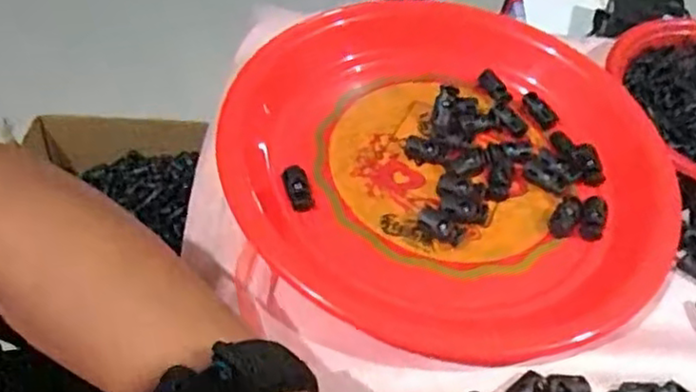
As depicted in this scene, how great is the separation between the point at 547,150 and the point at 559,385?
153mm

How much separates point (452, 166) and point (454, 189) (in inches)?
0.83

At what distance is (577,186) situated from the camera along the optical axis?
0.412m

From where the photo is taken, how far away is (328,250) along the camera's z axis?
373 mm

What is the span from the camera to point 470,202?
0.386 metres

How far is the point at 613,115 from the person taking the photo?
16.98 inches

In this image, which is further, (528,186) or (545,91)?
(545,91)

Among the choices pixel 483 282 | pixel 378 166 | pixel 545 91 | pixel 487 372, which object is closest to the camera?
pixel 487 372

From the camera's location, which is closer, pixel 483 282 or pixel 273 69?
pixel 483 282

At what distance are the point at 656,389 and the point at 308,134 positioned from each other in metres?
0.235

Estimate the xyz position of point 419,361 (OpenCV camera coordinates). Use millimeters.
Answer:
(35, 80, 335)

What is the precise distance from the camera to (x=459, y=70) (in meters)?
0.459

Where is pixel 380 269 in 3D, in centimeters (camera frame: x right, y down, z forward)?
(1.8, 3.9, 36.8)

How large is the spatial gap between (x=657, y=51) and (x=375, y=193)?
241mm

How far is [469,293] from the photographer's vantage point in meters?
0.362

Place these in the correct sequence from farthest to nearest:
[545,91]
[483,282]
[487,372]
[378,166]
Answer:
[545,91] > [378,166] > [483,282] > [487,372]

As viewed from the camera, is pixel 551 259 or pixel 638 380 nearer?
pixel 638 380

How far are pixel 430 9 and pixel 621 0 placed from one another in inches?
14.89

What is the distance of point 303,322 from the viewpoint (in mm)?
339

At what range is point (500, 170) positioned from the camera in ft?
1.339

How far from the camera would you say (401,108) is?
0.434 m

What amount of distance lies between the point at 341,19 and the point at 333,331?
22.0 cm

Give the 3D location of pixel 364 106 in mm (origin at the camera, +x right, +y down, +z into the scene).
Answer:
(11, -57, 435)
